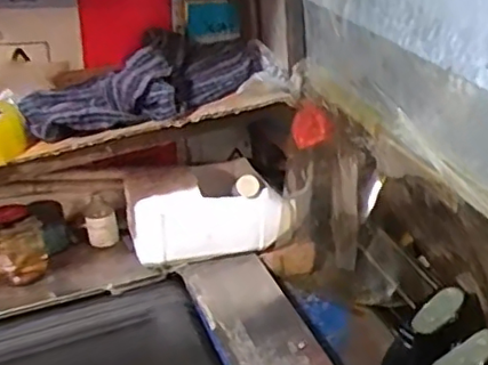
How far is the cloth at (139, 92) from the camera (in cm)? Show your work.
Endpoints: (30, 132), (251, 42)
Actual size ≈ 35.4 cm
Size in pixels = √((251 − 30)² + (132 − 42)²) = 239 px
Focal length ≈ 680 px
Distance from the camera = focal length × actual size / size in pixels = 680 × 35.4 / 239 = 100.7 cm
